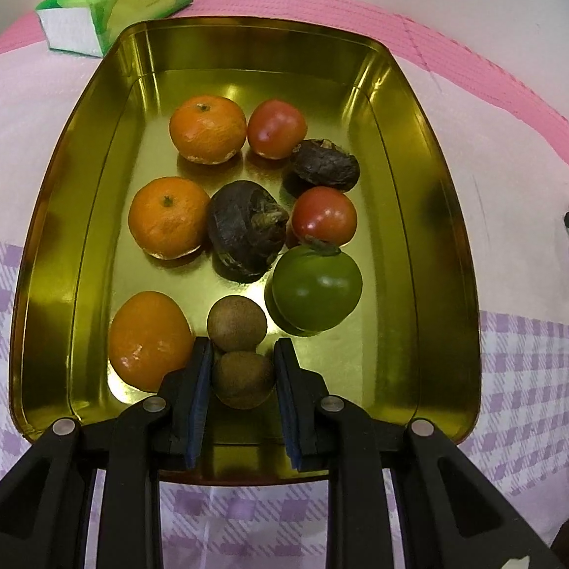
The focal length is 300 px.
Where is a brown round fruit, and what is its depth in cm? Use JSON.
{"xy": [236, 320], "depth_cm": 11.8}
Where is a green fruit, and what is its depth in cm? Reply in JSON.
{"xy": [315, 284], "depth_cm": 11.1}
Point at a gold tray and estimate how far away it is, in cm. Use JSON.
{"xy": [403, 357], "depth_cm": 13.3}
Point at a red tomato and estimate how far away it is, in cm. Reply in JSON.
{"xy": [277, 124], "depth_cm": 14.2}
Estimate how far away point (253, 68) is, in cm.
18.4
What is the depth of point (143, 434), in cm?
6.4
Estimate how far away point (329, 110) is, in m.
0.18
